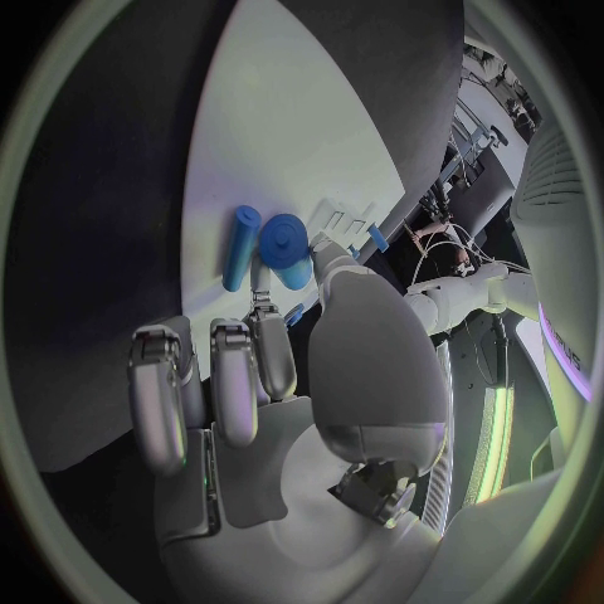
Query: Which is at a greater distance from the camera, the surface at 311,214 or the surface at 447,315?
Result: surface at 447,315
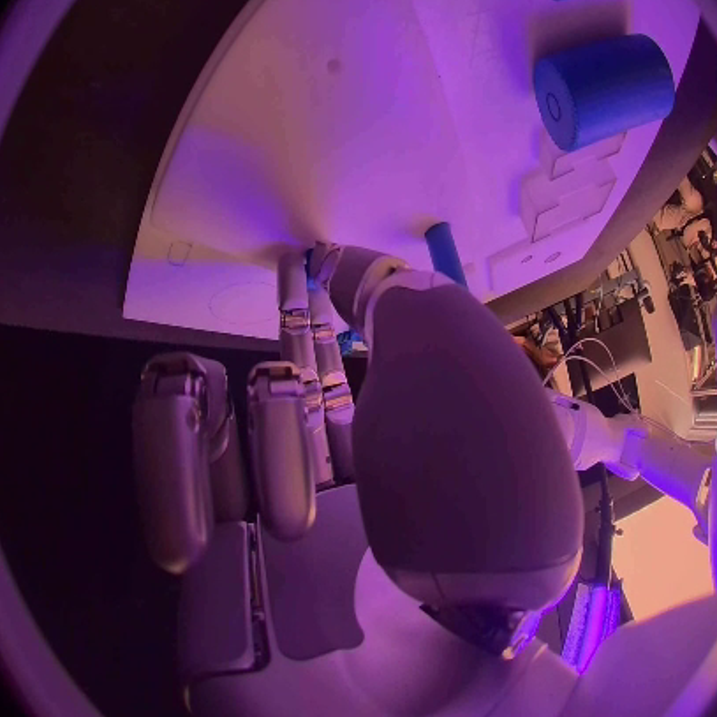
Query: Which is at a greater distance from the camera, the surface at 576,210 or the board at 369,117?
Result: surface at 576,210
